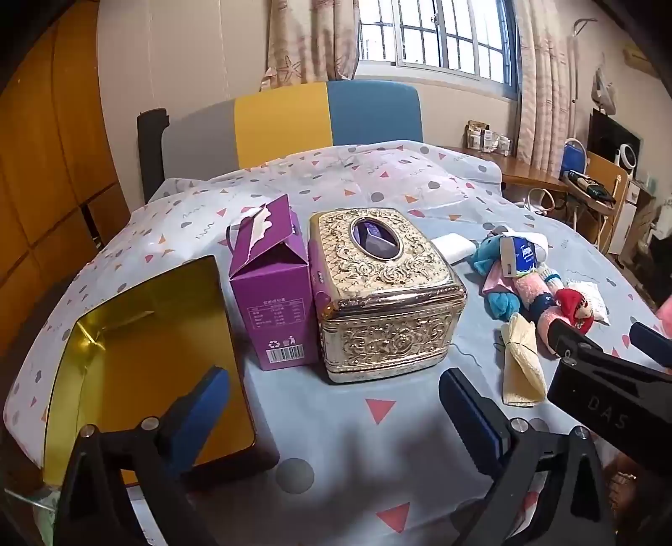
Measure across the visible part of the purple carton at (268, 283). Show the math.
True size ≈ 5.9 cm
Opposite edges: (232, 289), (310, 277)
Size in the image = √((310 − 232)² + (289 − 277)²) = 79 px
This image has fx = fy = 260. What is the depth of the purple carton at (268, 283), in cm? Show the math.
Distance from the camera = focal length × true size / size in the image = 260 × 5.9 / 79 = 19.4 cm
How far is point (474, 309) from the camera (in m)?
0.30
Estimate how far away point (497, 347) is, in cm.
24.6
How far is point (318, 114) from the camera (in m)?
0.82
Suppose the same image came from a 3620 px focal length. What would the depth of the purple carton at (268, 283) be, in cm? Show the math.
Distance from the camera = focal length × true size / size in the image = 3620 × 5.9 / 79 = 270.4 cm
